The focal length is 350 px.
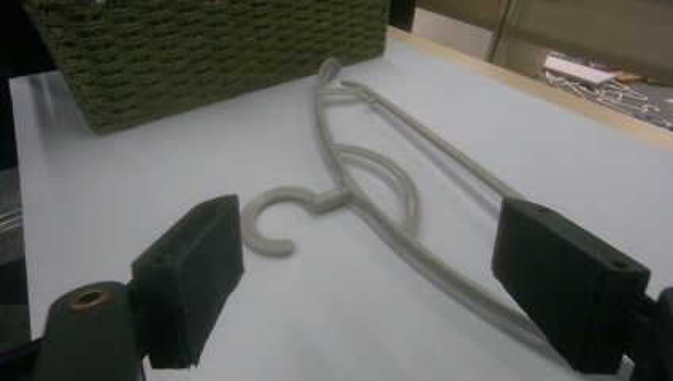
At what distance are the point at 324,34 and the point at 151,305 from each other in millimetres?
416

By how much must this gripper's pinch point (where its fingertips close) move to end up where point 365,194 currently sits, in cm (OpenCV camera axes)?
(1.4, -0.4, 15.2)

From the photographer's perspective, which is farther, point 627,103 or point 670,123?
point 627,103

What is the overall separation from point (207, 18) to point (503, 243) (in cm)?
34.7

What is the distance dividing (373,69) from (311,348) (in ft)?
1.24

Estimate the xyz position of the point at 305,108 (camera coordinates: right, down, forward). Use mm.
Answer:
(-33, -90, 379)

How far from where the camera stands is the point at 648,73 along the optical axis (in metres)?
1.25

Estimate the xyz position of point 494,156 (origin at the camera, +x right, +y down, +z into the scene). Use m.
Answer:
(0.146, -0.032, 0.318)

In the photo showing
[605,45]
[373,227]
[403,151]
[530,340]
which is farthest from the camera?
[605,45]

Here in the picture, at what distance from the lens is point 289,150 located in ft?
1.05

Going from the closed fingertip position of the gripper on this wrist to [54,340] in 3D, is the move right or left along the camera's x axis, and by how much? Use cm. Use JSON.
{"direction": "left", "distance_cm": 5.0}

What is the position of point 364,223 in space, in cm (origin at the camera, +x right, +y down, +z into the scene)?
(2.1, 2.4, 25.3)

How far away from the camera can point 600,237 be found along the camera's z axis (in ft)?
0.81

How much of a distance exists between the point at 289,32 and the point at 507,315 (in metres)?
0.35

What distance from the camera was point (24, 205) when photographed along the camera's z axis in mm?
264

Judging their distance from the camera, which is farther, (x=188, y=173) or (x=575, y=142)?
(x=575, y=142)

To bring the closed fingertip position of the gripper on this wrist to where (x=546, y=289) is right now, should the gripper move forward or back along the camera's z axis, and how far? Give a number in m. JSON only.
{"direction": "back", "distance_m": 0.034}

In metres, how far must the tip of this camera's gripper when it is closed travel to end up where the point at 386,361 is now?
0.11

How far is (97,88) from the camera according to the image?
0.31 metres

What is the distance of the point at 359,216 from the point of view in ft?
0.85

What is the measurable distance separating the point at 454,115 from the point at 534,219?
31.5 centimetres

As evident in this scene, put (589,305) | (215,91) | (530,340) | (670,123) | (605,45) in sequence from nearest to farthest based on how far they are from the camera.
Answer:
(589,305) → (530,340) → (215,91) → (605,45) → (670,123)

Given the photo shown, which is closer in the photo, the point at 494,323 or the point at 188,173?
the point at 494,323

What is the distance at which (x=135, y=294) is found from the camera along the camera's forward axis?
6.5 centimetres

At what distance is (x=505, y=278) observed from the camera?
3.65 inches

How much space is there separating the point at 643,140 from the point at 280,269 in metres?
0.38

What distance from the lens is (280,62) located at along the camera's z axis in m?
0.41
